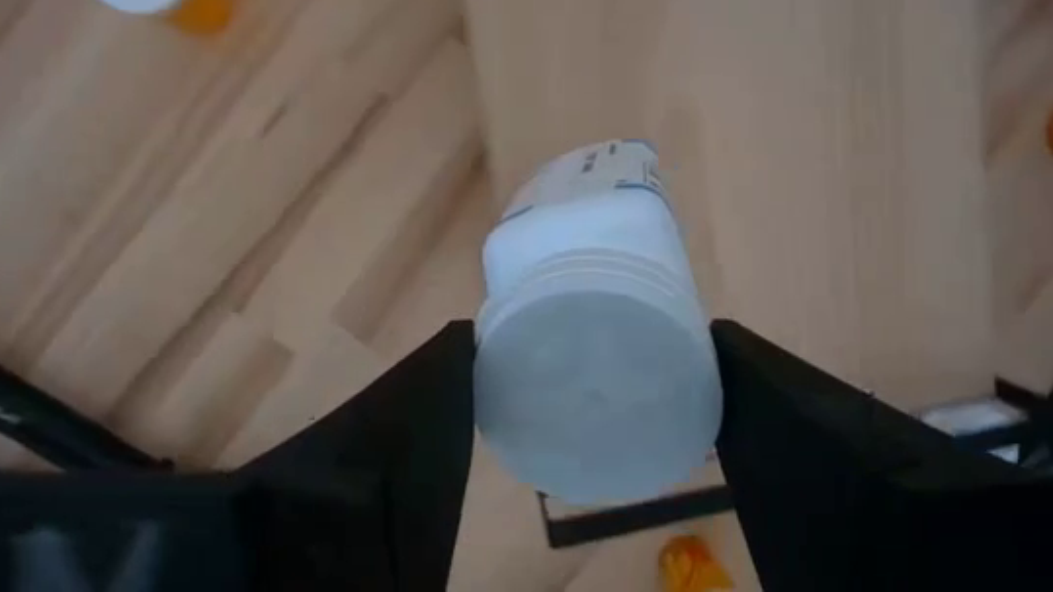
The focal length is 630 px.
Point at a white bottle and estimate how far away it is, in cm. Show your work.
Position in the image: (596, 374)
Endpoints: (478, 349), (701, 305)
Span in pixels = √((701 − 478)² + (349 − 305)²) = 227 px
Physical span ≈ 3.4 cm
Distance from the camera = focal length × physical span ÷ span in pixels = 630 × 3.4 ÷ 227 = 9.4 cm
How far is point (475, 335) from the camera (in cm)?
9.8
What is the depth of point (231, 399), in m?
0.38
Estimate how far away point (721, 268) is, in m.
0.25
